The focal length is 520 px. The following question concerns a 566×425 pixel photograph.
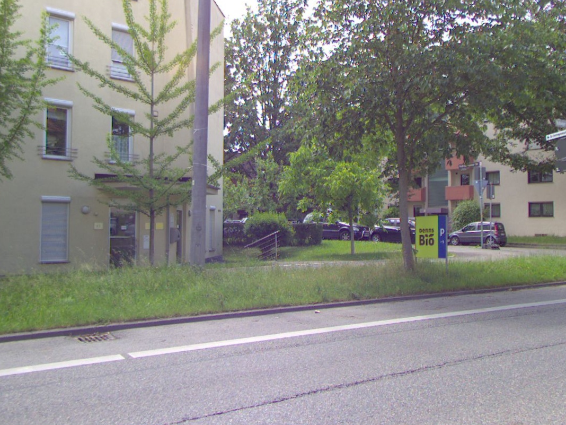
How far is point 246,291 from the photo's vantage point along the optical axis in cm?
947

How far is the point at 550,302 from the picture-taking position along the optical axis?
976 cm

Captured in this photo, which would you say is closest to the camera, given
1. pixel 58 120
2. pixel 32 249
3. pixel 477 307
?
pixel 477 307

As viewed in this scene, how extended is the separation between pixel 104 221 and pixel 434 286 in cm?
1138

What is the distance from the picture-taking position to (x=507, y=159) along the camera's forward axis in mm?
39040

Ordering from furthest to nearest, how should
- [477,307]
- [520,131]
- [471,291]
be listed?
1. [520,131]
2. [471,291]
3. [477,307]

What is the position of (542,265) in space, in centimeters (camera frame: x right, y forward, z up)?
(680, 1429, -133)

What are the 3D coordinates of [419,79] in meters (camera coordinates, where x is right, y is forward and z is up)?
(2.52, 9.81, 2.36)

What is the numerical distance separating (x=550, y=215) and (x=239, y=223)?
27218 mm

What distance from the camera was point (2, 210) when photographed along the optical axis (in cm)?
1553

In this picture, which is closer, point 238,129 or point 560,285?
point 560,285

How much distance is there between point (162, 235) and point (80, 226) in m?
3.08

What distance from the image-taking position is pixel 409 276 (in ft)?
38.1

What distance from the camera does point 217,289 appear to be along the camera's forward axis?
9.15 metres

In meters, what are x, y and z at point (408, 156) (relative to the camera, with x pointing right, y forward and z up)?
(3.03, 12.89, 1.31)

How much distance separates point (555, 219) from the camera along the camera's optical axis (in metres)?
43.4

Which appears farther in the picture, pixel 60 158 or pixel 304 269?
pixel 60 158

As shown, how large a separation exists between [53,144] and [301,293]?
11.0 meters

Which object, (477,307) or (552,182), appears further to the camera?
(552,182)

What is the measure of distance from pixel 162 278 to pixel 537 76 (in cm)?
856

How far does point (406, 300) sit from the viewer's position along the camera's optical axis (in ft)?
32.8

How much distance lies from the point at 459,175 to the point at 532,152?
7.45m

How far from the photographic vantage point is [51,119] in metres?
18.7
